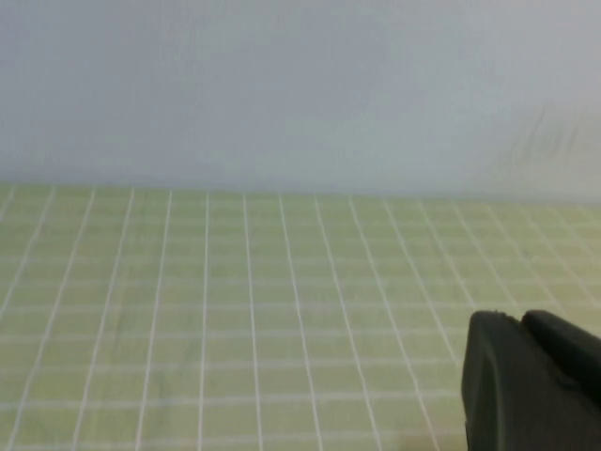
Estimate depth: the spot at <557, 189>. A rough figure will do. Don't use digits.
thirty-three inches
Please give distance of the spot at <529, 302> from the pale wall at <301, 85>. A rough figure will do. Don't use digits.
fifteen inches
Which is closer to the camera if you compare the pale wall at <301, 85> and the spot at <376, 367>?
the spot at <376, 367>
Depth reading at the spot at <82, 378>? A rough figure will do. Don't use digits.
twenty inches
